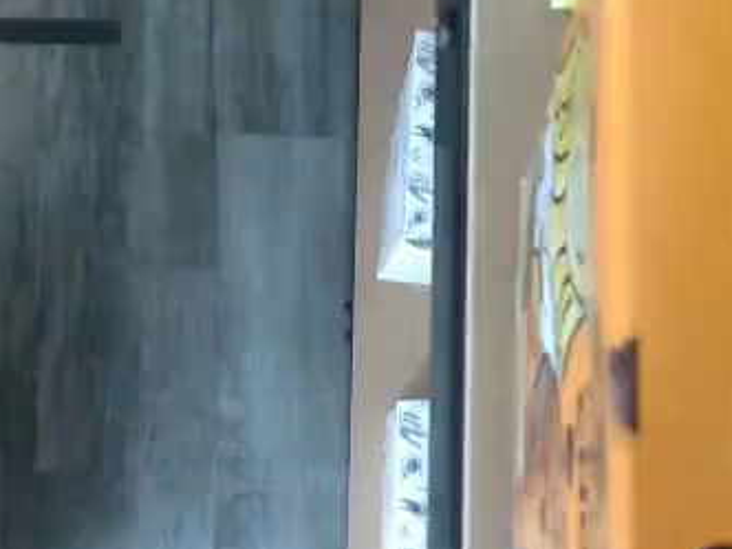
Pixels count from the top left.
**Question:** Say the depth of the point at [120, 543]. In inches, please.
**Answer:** Around 38.3 in.

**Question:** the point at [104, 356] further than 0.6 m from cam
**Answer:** yep

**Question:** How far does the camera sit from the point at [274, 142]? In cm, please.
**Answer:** Depth: 102.4 cm.

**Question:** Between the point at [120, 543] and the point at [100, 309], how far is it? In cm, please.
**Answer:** approx 17.0 cm

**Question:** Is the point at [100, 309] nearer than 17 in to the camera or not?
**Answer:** nope

